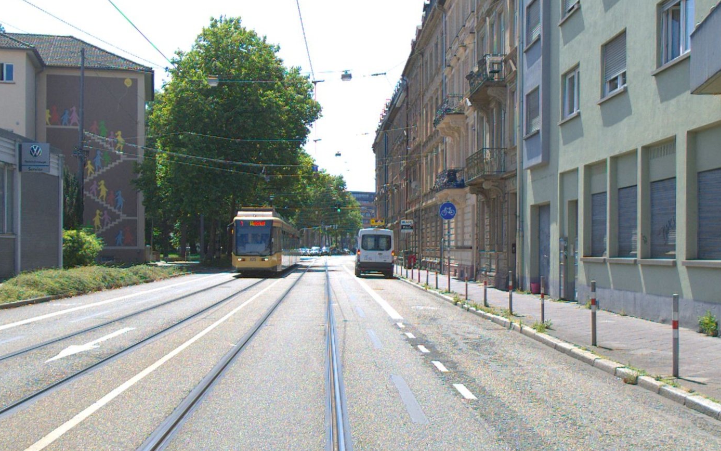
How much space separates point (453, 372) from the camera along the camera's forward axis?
11.0m

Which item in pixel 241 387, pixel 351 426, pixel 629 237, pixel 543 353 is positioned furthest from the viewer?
pixel 629 237

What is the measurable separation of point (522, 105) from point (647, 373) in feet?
61.2

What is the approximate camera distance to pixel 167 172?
2370 inches

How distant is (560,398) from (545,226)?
18.5m

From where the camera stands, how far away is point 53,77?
61.5 metres

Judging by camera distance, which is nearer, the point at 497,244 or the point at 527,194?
the point at 527,194

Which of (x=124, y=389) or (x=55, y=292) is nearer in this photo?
(x=124, y=389)

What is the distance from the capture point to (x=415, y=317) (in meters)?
19.6

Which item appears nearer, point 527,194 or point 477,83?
point 527,194

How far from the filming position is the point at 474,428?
7.39m

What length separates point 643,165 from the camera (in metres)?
18.2

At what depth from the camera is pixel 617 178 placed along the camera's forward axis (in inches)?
797

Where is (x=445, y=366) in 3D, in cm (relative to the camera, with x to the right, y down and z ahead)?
(116, 184, 1151)

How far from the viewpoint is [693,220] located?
15960 millimetres

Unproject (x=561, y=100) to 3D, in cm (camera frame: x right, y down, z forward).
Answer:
(583, -346, 2458)

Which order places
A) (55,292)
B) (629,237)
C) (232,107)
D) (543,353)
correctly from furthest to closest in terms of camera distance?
1. (232,107)
2. (55,292)
3. (629,237)
4. (543,353)

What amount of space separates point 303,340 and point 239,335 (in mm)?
1355

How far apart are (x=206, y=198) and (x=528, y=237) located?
32.3 metres

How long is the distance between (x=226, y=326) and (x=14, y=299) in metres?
9.37

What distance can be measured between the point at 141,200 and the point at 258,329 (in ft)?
160

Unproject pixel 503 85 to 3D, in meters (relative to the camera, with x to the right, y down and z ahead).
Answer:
(5.40, -5.01, 31.81)

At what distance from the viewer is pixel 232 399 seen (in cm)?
864
